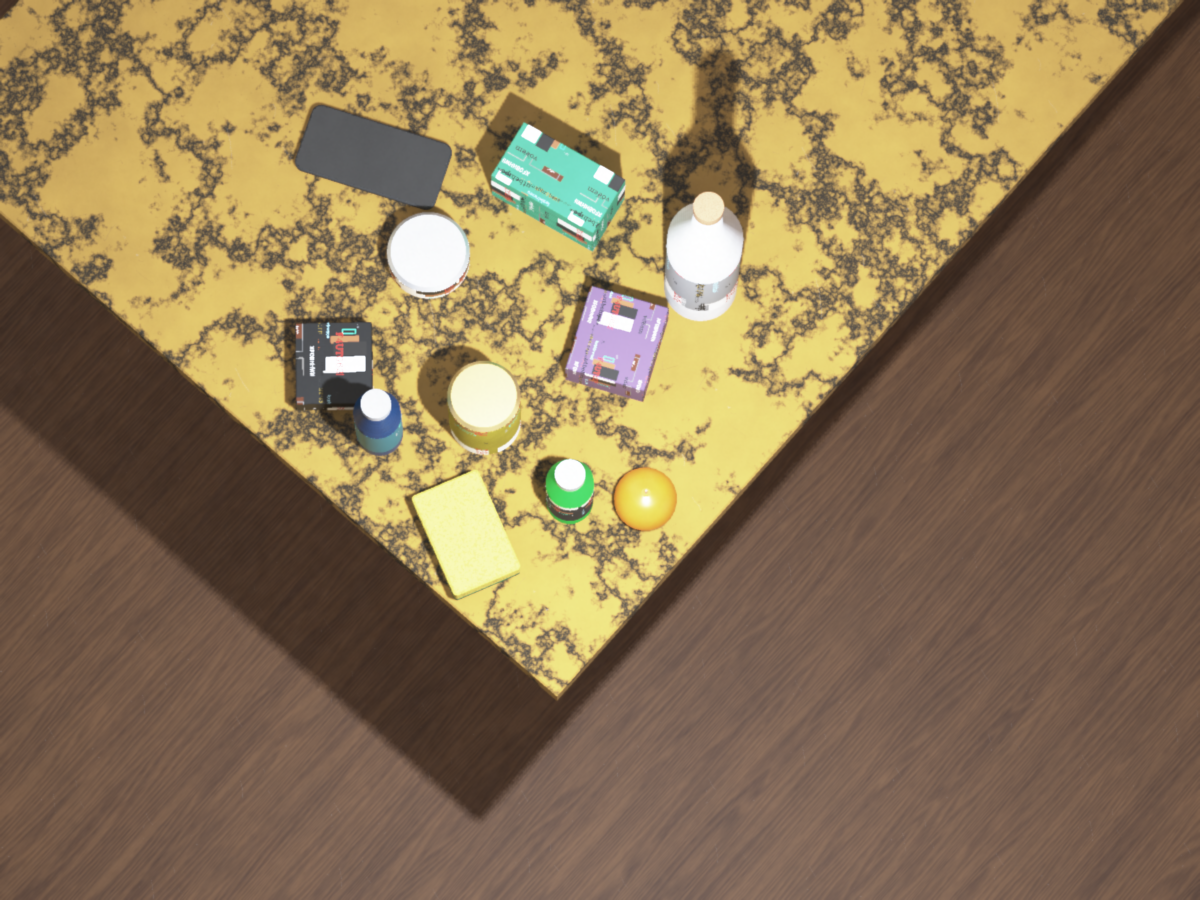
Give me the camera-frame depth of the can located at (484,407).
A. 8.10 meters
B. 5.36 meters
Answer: B
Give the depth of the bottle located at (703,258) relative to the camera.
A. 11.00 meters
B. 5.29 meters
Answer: B
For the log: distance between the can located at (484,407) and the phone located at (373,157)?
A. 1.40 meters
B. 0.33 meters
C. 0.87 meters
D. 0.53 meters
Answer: B
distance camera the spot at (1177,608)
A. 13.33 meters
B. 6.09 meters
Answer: B
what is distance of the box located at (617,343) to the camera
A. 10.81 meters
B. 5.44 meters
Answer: B
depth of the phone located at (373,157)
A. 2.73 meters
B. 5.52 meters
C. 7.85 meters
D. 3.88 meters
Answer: B
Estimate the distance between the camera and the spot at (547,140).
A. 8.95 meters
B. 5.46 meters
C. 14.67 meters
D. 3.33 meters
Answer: B
